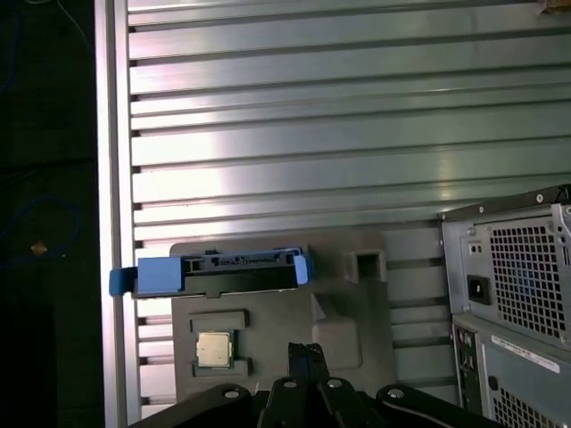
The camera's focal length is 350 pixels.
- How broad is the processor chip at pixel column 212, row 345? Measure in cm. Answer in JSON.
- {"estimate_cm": 3.3}
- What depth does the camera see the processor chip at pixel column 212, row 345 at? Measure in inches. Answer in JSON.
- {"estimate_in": 13.3}
